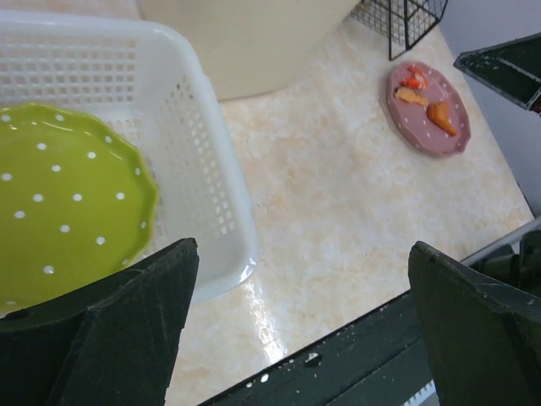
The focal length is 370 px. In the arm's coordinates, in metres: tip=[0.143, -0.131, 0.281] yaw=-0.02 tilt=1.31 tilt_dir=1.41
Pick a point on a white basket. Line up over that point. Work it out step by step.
White basket: pixel (110, 68)
Where the gripper would land: (179, 314)
Gap right in the image: about -0.106 m
Gap up in the image: about 0.222 m
Image right, in the arm's axes = (cos(yaw), sin(yaw)) = (cos(-0.02), sin(-0.02)) = (1.000, -0.020)
Image up, in the arm's axes = (-sin(yaw), cos(yaw)) = (0.020, 1.000)
Move = gap right * image right + gap up * image up = -0.106 * (1.000, -0.020) + 0.222 * (0.020, 1.000) = (-0.102, 0.224) m
Target = tip + move = (0.143, -0.131) + (-0.102, 0.224) = (0.041, 0.093) m
Length of the move = sqrt((-0.102)^2 + 0.224^2) = 0.246 m
Lined up before the move (within 0.02 m)? 0.246 >= 0.02, so no
